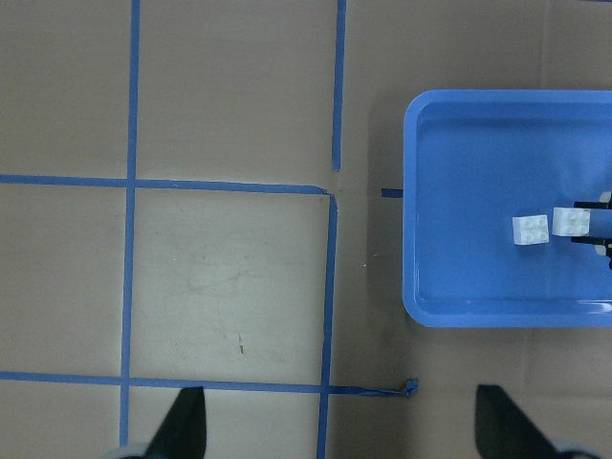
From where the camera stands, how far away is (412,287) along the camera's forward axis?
0.498 m

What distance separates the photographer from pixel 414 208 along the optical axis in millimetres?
496

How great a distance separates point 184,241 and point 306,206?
152 mm

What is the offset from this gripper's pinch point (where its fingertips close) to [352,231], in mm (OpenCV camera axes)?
(40, -57, 368)

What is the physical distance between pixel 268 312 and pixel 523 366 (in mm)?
314

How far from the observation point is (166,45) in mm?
520

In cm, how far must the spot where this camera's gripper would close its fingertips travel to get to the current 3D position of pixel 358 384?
39.9

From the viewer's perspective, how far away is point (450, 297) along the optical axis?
1.738 feet

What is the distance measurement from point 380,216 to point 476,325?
0.541 feet

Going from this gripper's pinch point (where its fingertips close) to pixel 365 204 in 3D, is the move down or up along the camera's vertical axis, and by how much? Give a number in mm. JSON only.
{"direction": "up", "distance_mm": 90}

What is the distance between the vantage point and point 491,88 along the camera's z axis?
52.1 centimetres

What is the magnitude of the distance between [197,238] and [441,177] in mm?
298

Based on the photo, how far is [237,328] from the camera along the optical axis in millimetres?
533

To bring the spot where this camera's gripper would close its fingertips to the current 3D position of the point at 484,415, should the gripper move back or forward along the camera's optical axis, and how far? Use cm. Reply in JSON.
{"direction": "back", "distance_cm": 2.2}

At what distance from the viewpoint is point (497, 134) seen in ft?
1.708

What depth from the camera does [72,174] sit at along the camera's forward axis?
52.6 cm

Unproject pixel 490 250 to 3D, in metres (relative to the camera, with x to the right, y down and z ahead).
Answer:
(0.216, 0.022, 0.527)

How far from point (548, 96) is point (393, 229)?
0.732ft

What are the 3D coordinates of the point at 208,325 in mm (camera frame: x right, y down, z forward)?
(-119, 113, 533)

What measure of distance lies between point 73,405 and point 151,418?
0.096 meters

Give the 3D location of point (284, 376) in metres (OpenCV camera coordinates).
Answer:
(-0.029, 0.175, 0.535)

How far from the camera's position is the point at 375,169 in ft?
1.723
